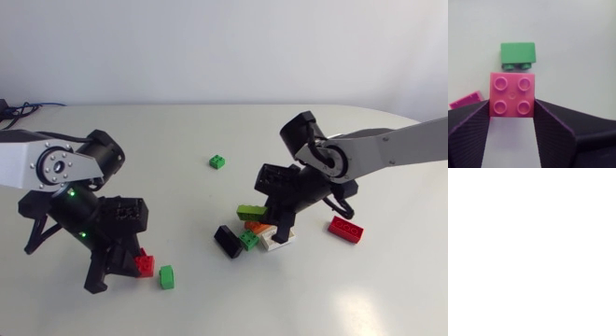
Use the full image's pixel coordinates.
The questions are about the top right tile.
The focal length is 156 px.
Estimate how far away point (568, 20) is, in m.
0.18
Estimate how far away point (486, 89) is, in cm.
16.3
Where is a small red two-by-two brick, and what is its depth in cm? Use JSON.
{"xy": [512, 95], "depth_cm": 10.5}
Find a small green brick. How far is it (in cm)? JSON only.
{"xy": [517, 55], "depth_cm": 13.9}
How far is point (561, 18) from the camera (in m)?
0.18
